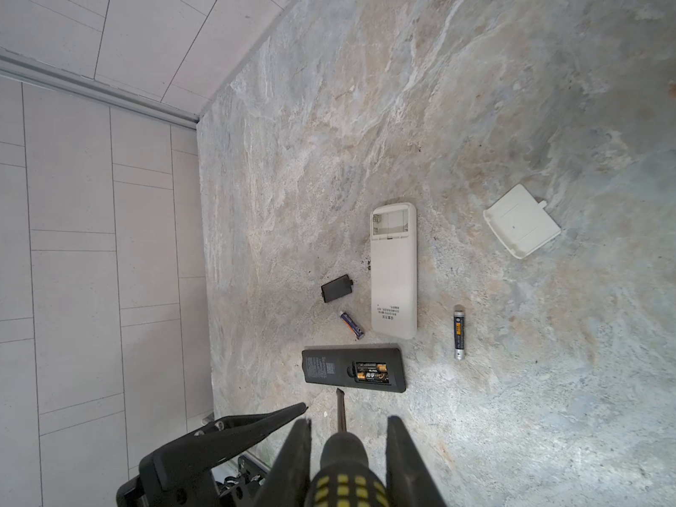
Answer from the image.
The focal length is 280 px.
lens-to-surface at (145, 250) distance = 690 millimeters
the loose battery at pixel (352, 324) camera range = 356 millimeters
camera-to-screwdriver at pixel (342, 465) distance = 71 millimeters
the black remote at pixel (354, 369)–the white remote at pixel (393, 281) distance = 120 millimeters
